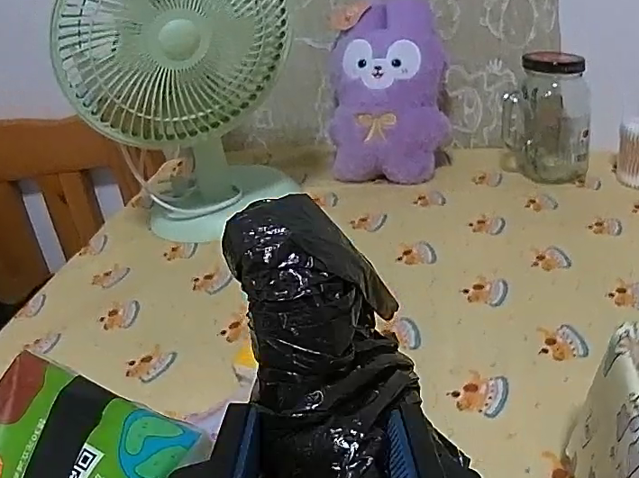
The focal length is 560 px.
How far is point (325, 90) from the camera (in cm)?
69.3
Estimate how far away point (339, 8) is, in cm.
63.1
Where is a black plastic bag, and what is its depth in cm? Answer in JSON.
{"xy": [328, 375], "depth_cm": 11.8}
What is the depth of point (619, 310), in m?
0.375
